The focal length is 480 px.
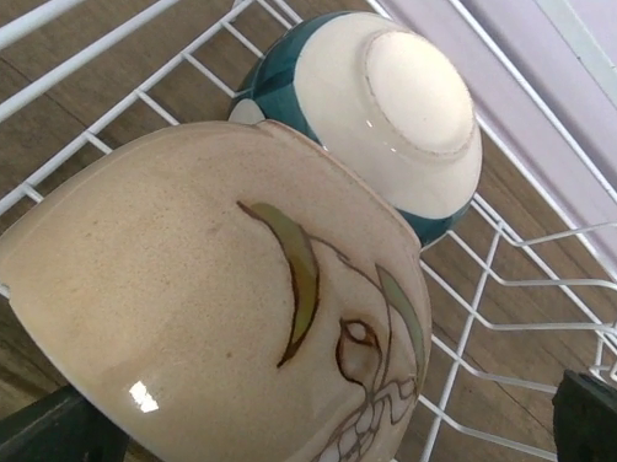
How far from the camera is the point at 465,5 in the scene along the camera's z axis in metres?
0.31

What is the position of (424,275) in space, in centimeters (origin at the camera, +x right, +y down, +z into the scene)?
(6.5, 2.5, 26.6)

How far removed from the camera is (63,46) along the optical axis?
0.20 metres

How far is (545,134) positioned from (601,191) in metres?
0.07

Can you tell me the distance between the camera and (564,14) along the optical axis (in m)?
0.27

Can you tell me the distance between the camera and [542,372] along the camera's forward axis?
301mm

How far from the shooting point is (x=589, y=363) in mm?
334

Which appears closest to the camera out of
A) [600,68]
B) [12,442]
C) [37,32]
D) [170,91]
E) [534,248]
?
[12,442]

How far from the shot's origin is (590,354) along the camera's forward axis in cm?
33.8

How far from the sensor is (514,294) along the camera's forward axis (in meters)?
0.31

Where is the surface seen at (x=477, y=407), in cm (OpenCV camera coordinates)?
(9.4, 9.8, 26.0)

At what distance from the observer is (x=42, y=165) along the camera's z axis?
0.588 ft

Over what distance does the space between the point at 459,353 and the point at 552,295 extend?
120 mm

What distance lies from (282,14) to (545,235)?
24.8cm

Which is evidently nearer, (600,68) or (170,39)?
(170,39)

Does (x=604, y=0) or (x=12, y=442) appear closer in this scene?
(x=12, y=442)

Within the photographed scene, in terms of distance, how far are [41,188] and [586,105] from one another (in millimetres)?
325

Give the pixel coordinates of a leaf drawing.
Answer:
(301, 268)
